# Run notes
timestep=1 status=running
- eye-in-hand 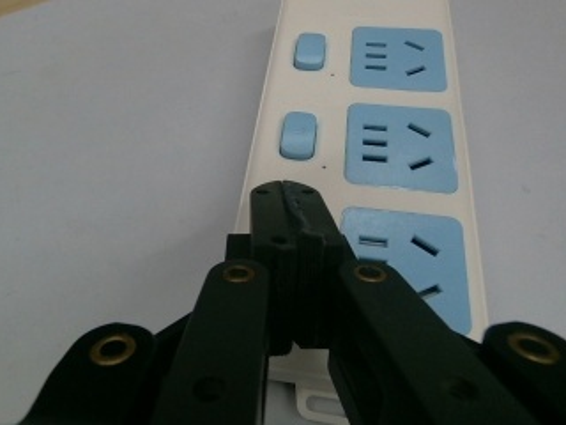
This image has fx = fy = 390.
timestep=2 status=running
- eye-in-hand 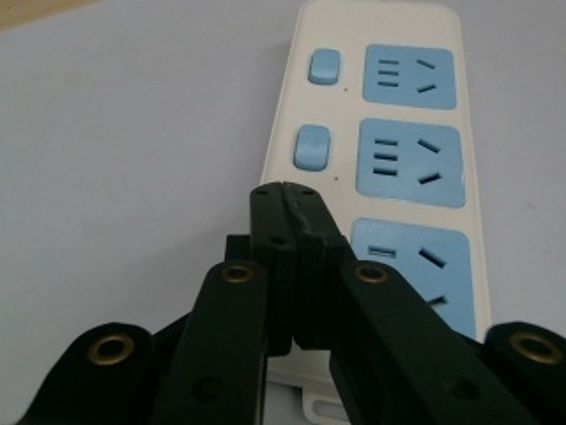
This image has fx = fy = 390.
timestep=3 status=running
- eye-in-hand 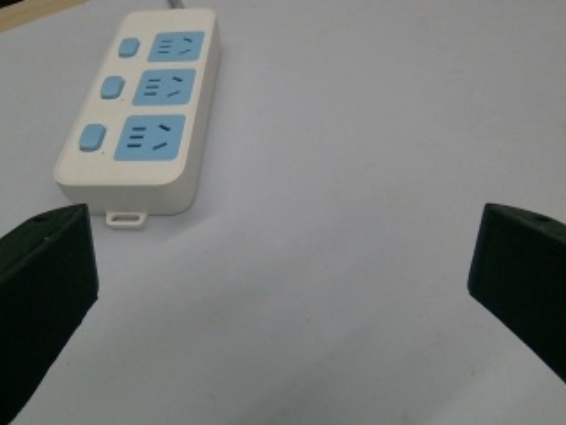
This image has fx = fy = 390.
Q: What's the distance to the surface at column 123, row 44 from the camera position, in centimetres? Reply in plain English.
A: From the lens, the surface at column 123, row 44 is about 24.8 centimetres away.
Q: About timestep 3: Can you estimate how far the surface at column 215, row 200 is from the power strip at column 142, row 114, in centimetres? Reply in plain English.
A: Straight-line distance, the power strip at column 142, row 114 to the surface at column 215, row 200: 6.4 centimetres.
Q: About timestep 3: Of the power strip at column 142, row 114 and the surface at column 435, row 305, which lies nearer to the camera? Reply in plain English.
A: Of the two, the power strip at column 142, row 114 and the surface at column 435, row 305, the one nearest the camera is the surface at column 435, row 305.
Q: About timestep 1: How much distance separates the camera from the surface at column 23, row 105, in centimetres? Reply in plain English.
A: From where the picture was taken, the surface at column 23, row 105 is about 17.9 centimetres away.
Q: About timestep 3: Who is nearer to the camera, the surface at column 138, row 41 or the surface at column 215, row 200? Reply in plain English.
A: Between the surface at column 138, row 41 and the surface at column 215, row 200, the one closer to the camera is the surface at column 215, row 200.
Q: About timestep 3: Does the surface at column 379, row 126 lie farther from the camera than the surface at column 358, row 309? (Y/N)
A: Y
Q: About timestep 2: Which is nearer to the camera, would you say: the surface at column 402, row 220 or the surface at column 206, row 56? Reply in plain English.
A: Comparing the surface at column 402, row 220 with the surface at column 206, row 56, the nearer to the camera is the surface at column 402, row 220.
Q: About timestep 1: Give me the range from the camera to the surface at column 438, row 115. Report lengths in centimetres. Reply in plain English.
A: The distance from the camera to the surface at column 438, row 115 is 13.4 centimetres.
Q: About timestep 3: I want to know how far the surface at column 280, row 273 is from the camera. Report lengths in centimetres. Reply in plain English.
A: The surface at column 280, row 273 is at a depth of 18.9 centimetres.
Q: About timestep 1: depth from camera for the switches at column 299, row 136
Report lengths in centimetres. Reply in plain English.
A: The scene depth at the switches at column 299, row 136 is 12.8 centimetres.
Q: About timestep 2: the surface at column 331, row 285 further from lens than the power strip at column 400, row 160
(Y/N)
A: N
